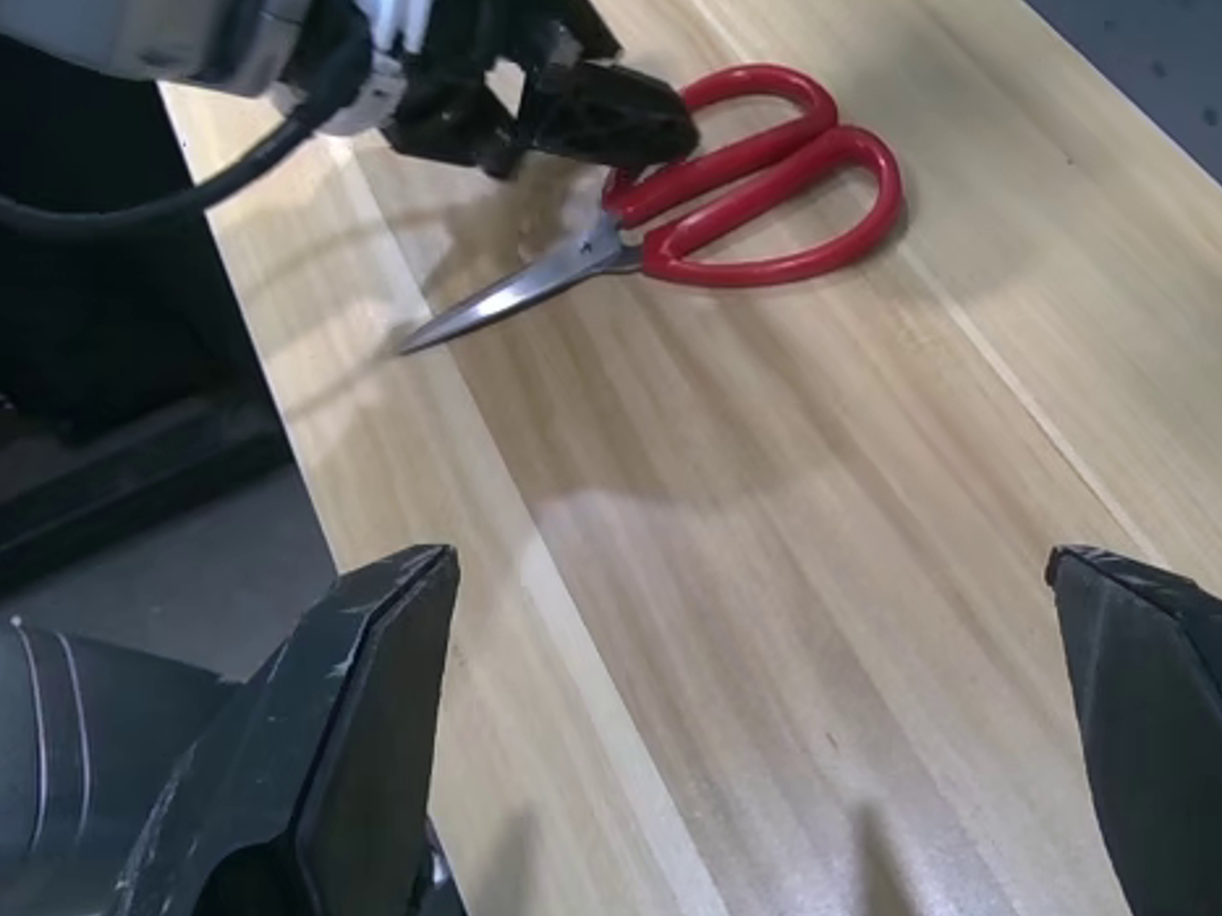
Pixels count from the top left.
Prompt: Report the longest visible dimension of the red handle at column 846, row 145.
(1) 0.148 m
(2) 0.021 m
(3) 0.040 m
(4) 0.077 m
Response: 4

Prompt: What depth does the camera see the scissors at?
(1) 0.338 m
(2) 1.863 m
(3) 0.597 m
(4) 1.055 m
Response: 1

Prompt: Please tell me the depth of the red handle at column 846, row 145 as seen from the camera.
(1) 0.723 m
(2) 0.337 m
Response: 2

